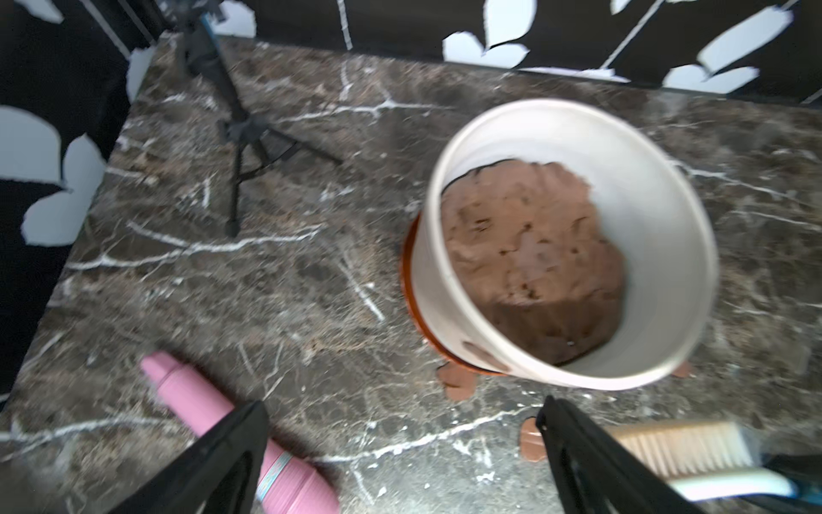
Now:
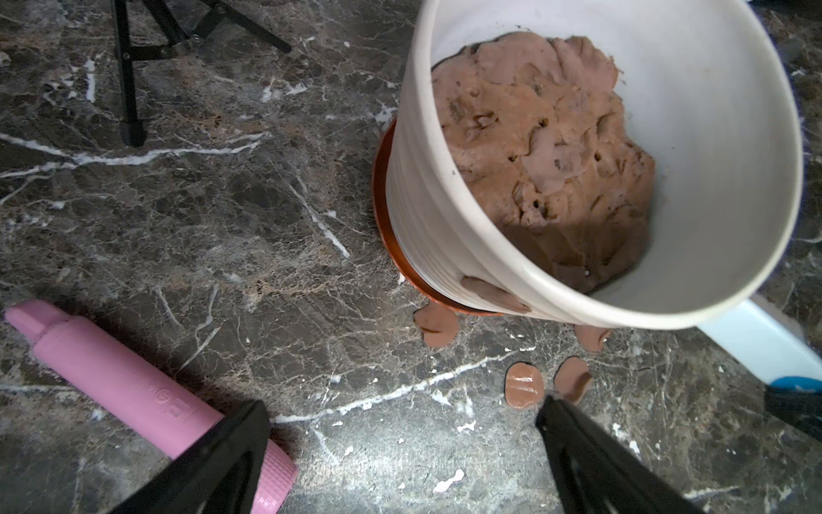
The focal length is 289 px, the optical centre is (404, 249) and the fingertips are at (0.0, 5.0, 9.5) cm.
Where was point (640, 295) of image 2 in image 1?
[609, 362]
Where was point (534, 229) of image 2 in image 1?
[522, 307]
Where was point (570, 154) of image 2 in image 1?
[550, 249]
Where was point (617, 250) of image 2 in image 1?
[595, 325]
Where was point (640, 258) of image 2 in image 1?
[614, 332]
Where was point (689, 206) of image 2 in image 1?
[650, 291]
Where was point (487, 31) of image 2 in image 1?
[486, 160]
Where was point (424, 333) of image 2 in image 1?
[446, 387]
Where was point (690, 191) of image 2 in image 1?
[650, 279]
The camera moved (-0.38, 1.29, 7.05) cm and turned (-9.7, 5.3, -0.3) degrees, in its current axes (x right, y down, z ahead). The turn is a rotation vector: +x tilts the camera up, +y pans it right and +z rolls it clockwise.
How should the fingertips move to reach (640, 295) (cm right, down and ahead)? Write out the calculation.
Same point in image 1: (609, 362)
Lens distortion: small
Corrected for the turn = (609, 362) rotated by (9.7, -5.3, 0.3) degrees = (562, 305)
Shift in x = 562 − 640 = -78 px
Pixels from centre = 562 − 404 = 158 px
Depth = (focal length × move right − pixels from centre × move ahead) / shift = (289 × (-0.38) − 158 × 7.05) / (-78) = (-109.82 − 1113.9) / (-78) = -1223.72 / (-78) = 15.7 cm
Right of the camera ≈ 12.9 cm
Down from the camera ≈ 2.3 cm
Offset = (right, down, depth) − fingertips = (12.9, 2.3, 15.7) − (0.0, 5.0, 9.5) = (12.9, -2.7, 6.2) cm
Between the fingers? no
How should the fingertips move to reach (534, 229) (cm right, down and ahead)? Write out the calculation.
Same point in image 1: (522, 307)
Lens distortion: small
Corrected for the turn = (522, 307) rotated by (9.7, -5.3, 0.3) degrees = (490, 257)
Shift in x = 490 − 534 = -44 px
Pixels from centre = 490 − 404 = 86 px
Depth = (focal length × move right − pixels from centre × move ahead) / shift = (289 × (-0.38) − 86 × 7.05) / (-44) = (-109.82 − 606.3) / (-44) = -716.12 / (-44) = 16.3 cm
Right of the camera = (x − centre x) × depth / focal length = (534 − 404) × 16.3 / 289 = 7.3 cm
Down from the camera = (y − centre y) × depth / focal length = (229 − 249) × 16.3 / 289 = -1.1 cm
Offset = (right, down, depth) − fingertips = (7.3, -1.1, 16.3) − (0.0, 5.0, 9.5) = (7.3, -6.1, 6.8) cm
Between the fingers? no
